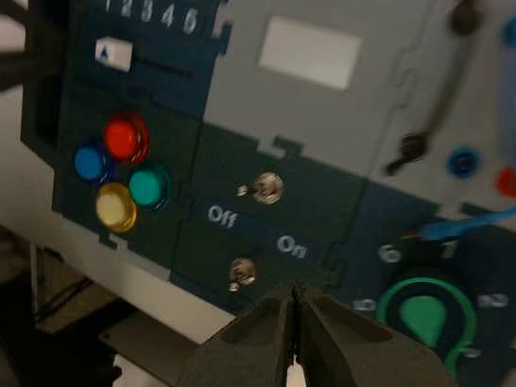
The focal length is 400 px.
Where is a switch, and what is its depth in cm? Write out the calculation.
Position in the image: (111, 49)
Endpoints: (95, 48), (132, 58)
Apparent size = sqrt((132 - 95)**2 + (58 - 48)**2) = 38 px
Real size ~ 2.2 cm
Depth = focal length * real size / apparent size = 400 * 2.2 / 38 = 23.2 cm
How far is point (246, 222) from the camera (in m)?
0.245
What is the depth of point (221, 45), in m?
0.225
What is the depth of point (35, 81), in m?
0.282
